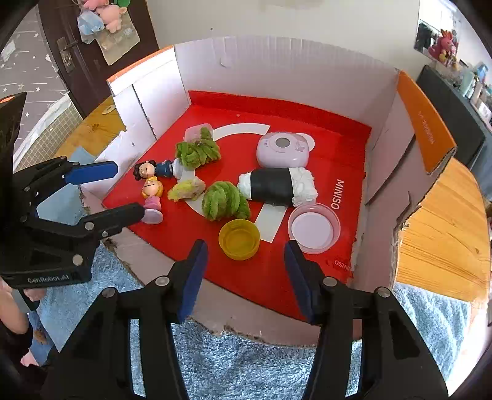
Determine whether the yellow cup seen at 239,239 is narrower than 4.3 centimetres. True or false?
True
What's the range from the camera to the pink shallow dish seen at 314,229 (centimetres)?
13.8 centimetres.
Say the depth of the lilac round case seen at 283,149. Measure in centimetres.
The depth is 16.7 centimetres.
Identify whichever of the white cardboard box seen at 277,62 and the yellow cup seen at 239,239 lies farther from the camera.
The white cardboard box.
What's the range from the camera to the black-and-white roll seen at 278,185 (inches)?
It's roughly 6.0 inches from the lens.
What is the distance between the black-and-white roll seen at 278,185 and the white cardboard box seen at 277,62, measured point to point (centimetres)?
roughly 13.9 centimetres
